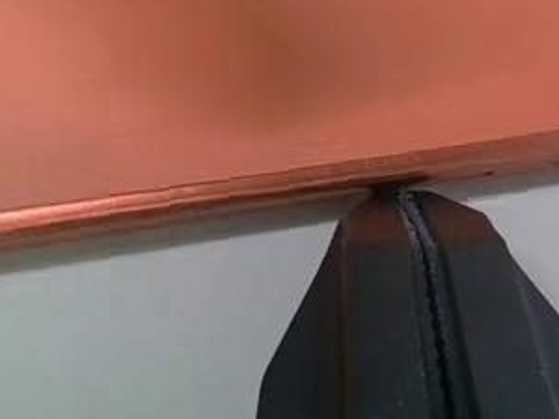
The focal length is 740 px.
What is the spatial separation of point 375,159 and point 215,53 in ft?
0.079

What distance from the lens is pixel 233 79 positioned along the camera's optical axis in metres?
0.092

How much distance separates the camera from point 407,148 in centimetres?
9.1

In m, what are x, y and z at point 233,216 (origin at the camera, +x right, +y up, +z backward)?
(-0.006, -0.001, -0.093)

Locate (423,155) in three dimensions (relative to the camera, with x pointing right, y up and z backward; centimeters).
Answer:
(1.8, 0.7, -9.1)

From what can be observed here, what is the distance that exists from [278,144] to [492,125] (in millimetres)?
27

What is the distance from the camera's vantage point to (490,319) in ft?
0.218

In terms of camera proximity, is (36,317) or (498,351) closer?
(498,351)

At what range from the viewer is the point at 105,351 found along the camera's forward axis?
0.096 m

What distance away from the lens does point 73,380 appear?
0.096 m

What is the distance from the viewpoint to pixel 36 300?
92 mm

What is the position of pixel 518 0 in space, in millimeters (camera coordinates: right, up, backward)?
(32, 28, -96)

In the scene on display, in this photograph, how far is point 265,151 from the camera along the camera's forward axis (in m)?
0.090

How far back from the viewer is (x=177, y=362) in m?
0.098

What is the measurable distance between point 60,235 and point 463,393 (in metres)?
0.052

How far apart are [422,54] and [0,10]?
53 millimetres

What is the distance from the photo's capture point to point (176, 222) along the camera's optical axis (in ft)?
0.301

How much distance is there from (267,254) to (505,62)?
1.58 inches

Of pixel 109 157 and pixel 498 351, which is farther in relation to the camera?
pixel 109 157

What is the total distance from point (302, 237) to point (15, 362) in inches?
1.51
